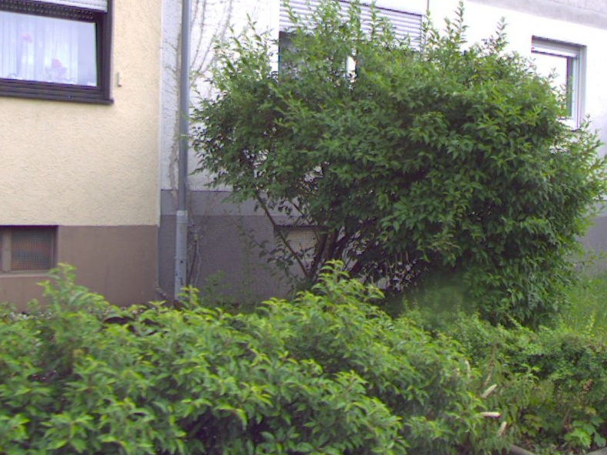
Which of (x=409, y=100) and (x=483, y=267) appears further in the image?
(x=483, y=267)

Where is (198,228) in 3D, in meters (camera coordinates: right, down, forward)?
(-1.14, 0.01, 8.10)

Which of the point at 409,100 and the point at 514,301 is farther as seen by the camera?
the point at 514,301

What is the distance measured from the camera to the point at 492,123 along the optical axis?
5254 millimetres

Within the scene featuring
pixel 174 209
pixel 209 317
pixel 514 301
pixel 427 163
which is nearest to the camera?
pixel 427 163

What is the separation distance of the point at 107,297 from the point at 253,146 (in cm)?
247

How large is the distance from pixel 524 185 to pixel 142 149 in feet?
13.3

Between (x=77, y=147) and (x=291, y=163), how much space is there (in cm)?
255

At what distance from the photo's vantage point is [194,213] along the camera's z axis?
8.10 meters

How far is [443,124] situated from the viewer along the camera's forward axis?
5.51 metres

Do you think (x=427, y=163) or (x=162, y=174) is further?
(x=162, y=174)

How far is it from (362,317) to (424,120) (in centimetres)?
210

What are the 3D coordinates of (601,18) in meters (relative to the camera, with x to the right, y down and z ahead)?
(4.56, -3.10, 11.96)

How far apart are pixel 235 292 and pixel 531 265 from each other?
10.6ft

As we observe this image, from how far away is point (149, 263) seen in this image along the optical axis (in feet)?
25.6

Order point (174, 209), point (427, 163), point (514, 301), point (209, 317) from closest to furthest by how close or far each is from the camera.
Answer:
point (427, 163)
point (514, 301)
point (209, 317)
point (174, 209)

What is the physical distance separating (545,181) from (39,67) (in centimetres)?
490

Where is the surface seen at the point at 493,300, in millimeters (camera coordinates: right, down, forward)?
(1333, 493, 5517)

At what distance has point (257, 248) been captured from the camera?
852 centimetres

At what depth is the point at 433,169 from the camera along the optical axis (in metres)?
5.31

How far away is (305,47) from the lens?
5610 millimetres

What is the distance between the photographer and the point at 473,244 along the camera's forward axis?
547cm

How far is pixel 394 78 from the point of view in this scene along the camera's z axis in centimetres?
530
